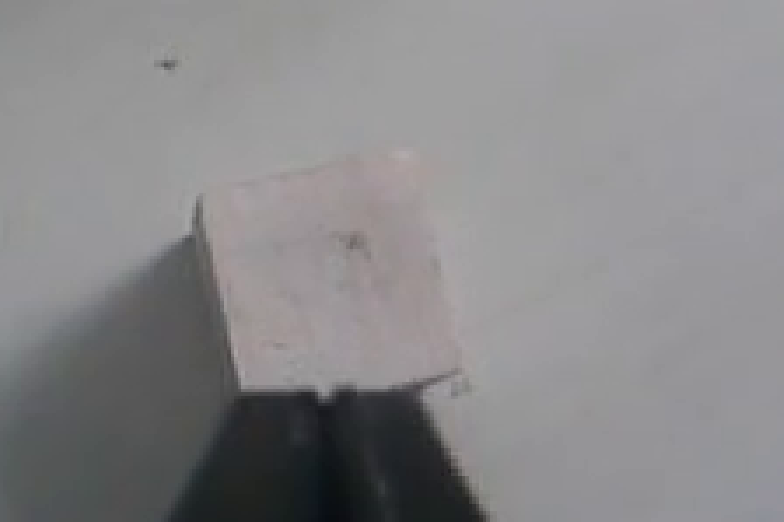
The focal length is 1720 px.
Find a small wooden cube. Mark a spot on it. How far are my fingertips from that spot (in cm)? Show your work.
Where the fingertips would meet: pixel (346, 521), depth ~ 12.0 cm
Small wooden cube: pixel (323, 278), depth ~ 29.7 cm
Forward = object depth - fingertip depth = 29.7 - 12.0 = 17.7 cm
Right of the fingertips ~ -0.1 cm
Down from the fingertips ~ 0.6 cm
Total distance = sqrt(forward**2 + right**2 + down**2) = sqrt(17.7**2 + (-0.1)**2 + 0.6**2) = 17.7 cm
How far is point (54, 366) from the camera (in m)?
0.327
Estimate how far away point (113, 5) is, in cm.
34.8
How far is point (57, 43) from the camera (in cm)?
34.5
